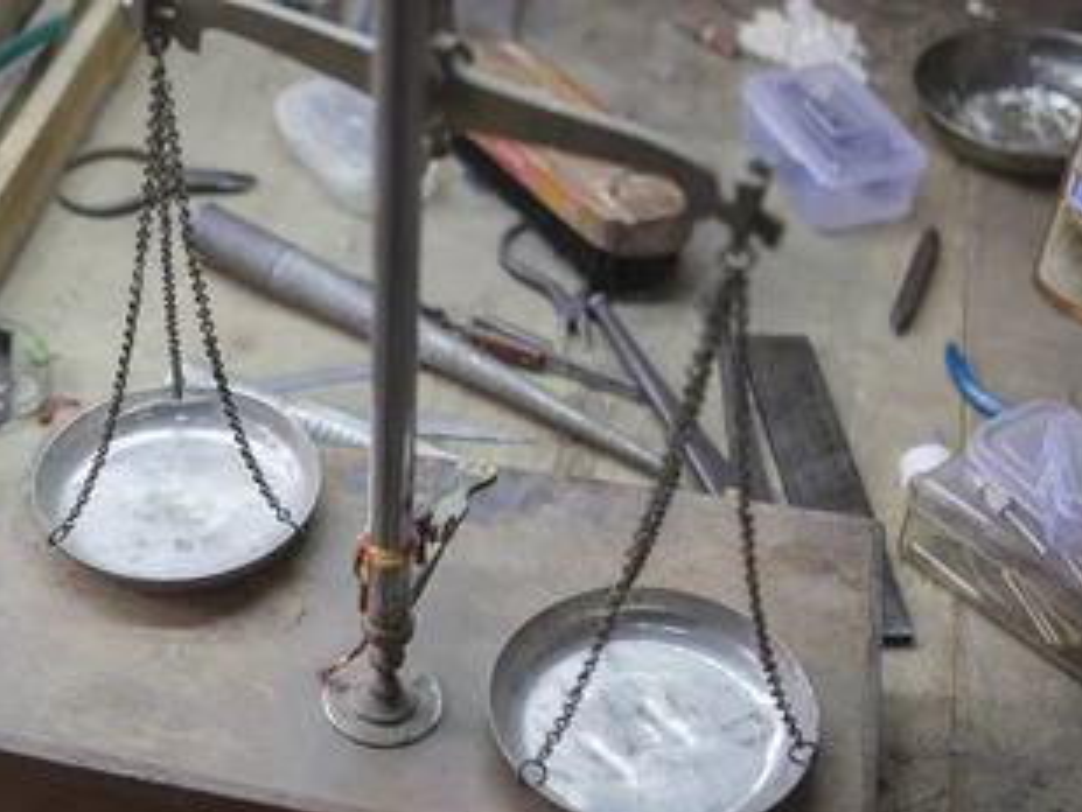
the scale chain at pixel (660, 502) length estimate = 15 cm
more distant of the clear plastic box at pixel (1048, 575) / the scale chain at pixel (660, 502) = the clear plastic box
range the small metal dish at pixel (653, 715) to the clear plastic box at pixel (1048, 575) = 17 cm
